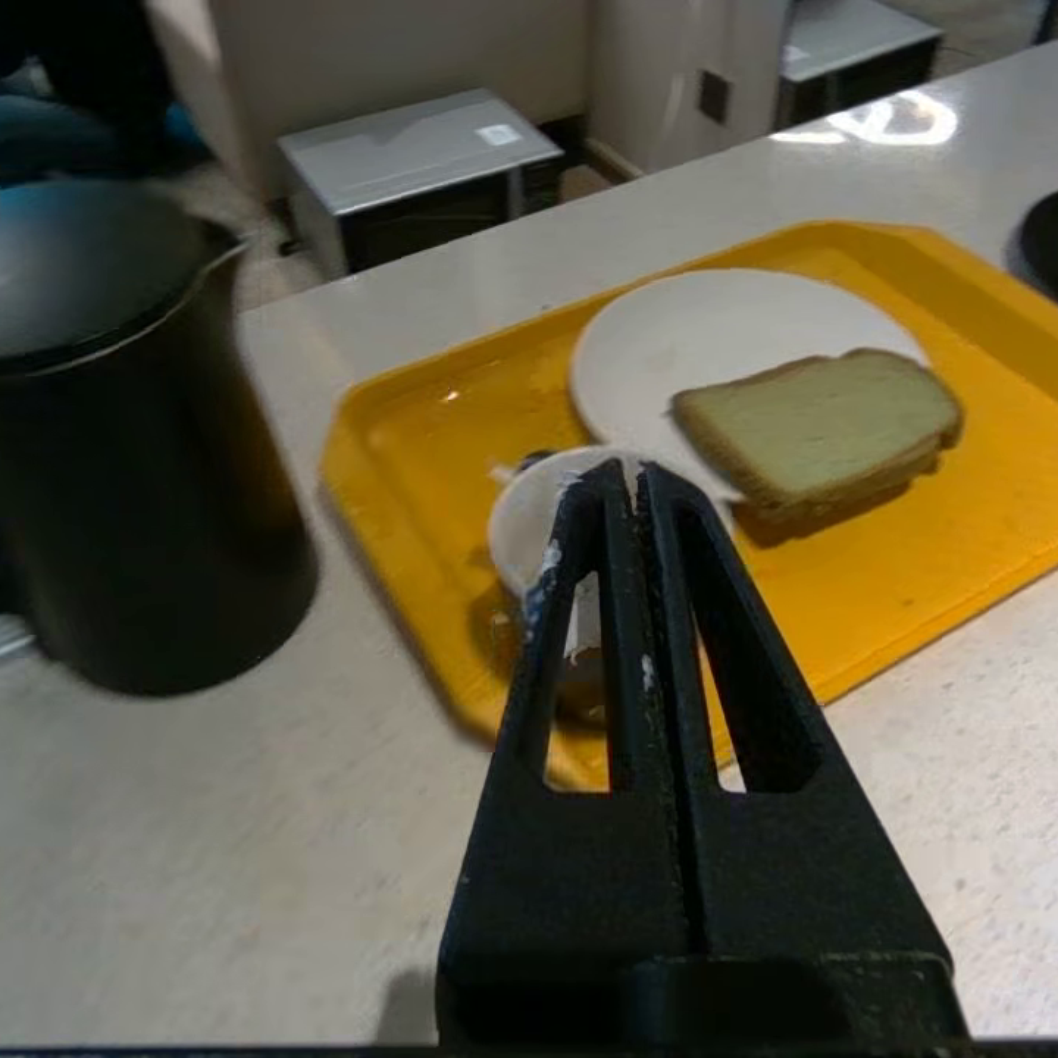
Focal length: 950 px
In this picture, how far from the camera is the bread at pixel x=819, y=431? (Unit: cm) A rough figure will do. 48 cm
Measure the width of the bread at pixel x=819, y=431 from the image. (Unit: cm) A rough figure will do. 13 cm
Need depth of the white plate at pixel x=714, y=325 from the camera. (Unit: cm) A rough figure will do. 56 cm
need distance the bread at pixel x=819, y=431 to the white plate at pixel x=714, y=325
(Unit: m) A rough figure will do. 0.12 m
